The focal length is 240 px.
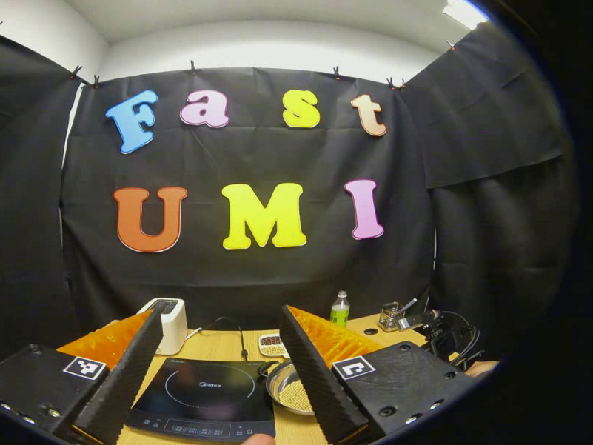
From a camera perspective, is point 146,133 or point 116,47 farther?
point 116,47

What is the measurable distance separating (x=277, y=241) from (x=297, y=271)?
0.517 feet

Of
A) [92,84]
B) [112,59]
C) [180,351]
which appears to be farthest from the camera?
[112,59]

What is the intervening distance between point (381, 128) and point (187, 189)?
0.997m

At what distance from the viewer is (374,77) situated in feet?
4.108

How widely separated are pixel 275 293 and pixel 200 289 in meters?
0.289

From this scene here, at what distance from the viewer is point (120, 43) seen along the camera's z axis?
1.025 m

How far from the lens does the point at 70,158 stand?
647 mm

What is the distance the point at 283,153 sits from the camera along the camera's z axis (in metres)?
0.977

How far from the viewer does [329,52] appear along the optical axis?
1.309 meters

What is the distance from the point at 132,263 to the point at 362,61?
198.3cm

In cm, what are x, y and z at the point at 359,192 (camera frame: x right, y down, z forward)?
(28.5, -14.5, 102.3)

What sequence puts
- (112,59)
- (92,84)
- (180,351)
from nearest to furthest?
(180,351) → (92,84) → (112,59)

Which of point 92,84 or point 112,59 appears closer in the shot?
point 92,84

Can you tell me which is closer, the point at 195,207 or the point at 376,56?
the point at 195,207

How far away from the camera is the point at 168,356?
50.5 centimetres

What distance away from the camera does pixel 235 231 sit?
2.905ft

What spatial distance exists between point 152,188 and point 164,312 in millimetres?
559

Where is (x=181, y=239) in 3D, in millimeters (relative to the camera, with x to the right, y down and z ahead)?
(-432, 79, 815)

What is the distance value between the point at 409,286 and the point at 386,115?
964 millimetres

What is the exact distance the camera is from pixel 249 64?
3.894 ft

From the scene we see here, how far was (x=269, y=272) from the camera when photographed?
90.1 centimetres

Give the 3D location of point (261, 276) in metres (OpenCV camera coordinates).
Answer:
(-0.127, 0.239, 0.892)
